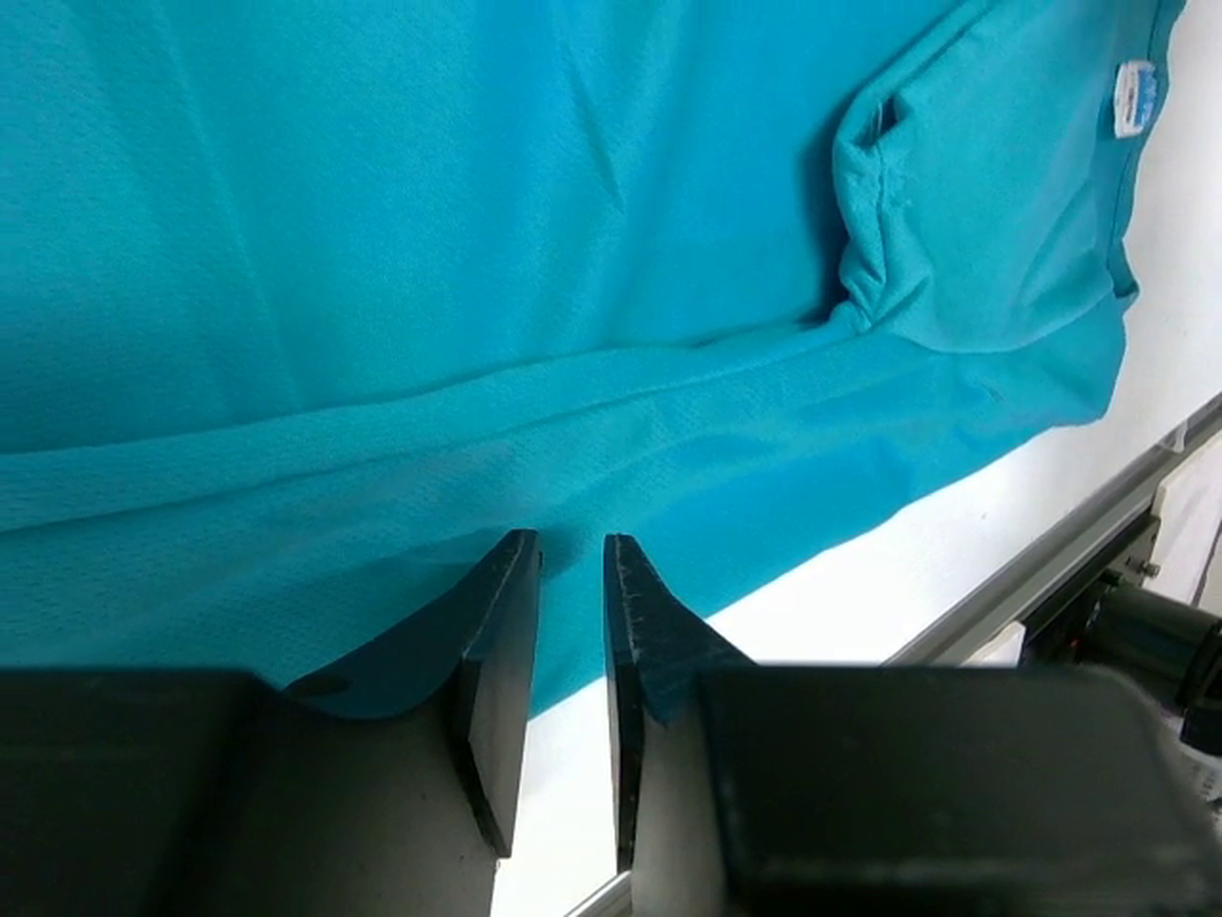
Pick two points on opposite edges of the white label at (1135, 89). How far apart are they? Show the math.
True size ≈ 2.7 cm
Edge pixels: (1135, 60), (1135, 136)
Apparent size = 136 - 60 = 76 px
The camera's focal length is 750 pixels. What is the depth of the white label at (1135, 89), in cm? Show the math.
Distance = focal length * true size / apparent size = 750 * 2.7 / 76 = 26.6 cm
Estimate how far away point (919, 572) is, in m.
0.30
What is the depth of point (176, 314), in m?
0.11
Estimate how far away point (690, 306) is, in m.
0.17
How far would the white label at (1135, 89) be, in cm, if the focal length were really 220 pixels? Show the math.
Distance = focal length * true size / apparent size = 220 * 2.7 / 76 = 7.8 cm
